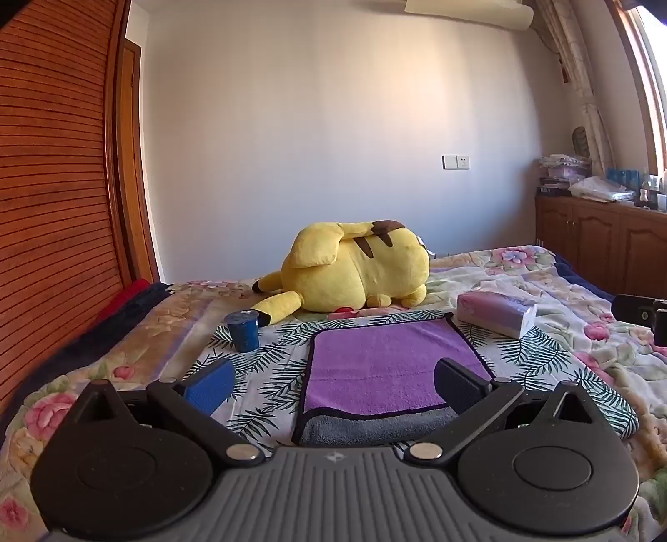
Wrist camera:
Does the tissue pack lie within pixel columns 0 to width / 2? no
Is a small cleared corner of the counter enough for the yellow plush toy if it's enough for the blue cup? no
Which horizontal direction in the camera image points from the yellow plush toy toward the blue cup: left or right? left
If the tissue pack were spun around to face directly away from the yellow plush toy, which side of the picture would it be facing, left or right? right
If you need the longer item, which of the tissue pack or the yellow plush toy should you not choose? the tissue pack
